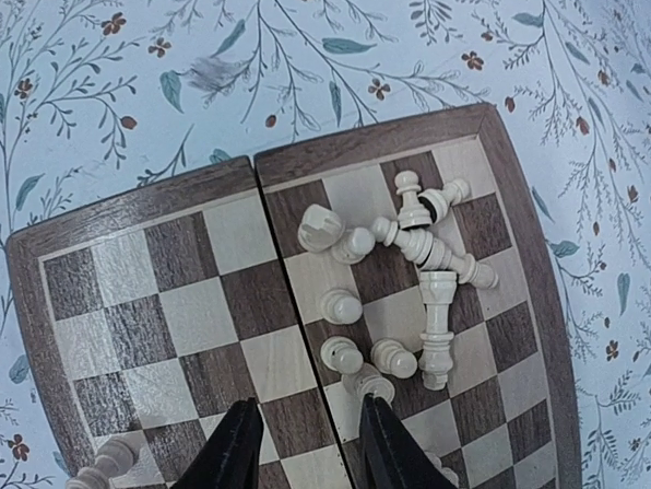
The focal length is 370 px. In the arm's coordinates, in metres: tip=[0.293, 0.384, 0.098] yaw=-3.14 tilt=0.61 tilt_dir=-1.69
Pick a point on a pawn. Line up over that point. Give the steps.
Pawn: pixel (392, 360)
Going straight down, the gripper lands at: (295, 366)
Offset right in the picture ≈ 0.038 m
Offset up in the picture ≈ 0.006 m
Picture right, in the arm's axes = (cos(yaw), sin(yaw)) = (cos(-3.14), sin(-3.14)) = (-1.000, -0.002)
Picture up, in the arm's axes = (-sin(yaw), cos(yaw)) = (0.002, -1.000)
Move = offset right × picture right + offset up × picture up = 0.038 × (-1.000, -0.002) + 0.006 × (0.002, -1.000) = (-0.038, -0.006) m
New position = tip + move = (0.293, 0.384) + (-0.038, -0.006) = (0.255, 0.378) m
Distance to move = √((-0.038)² + (-0.006)²) = 0.038 m
Lined up to begin with (within 0.02 m)? 0.038 ≥ 0.02, so no
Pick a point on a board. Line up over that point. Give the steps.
Board: pixel (501, 426)
Going straight down, the gripper lands at: (295, 366)
Offset right in the picture ≈ 0.110 m
Offset up in the picture ≈ -0.045 m
Picture right, in the arm's axes = (cos(yaw), sin(yaw)) = (cos(-3.14), sin(-3.14)) = (-1.000, -0.002)
Picture up, in the arm's axes = (-sin(yaw), cos(yaw)) = (0.002, -1.000)
Move = offset right × picture right + offset up × picture up = 0.110 × (-1.000, -0.002) + (-0.045) × (0.002, -1.000) = (-0.110, 0.045) m
New position = tip + move = (0.293, 0.384) + (-0.110, 0.045) = (0.183, 0.429) m
Distance to move = √((-0.110)² + 0.045²) = 0.119 m
Lined up to begin with (within 0.02 m)? 0.119 ≥ 0.02, so no
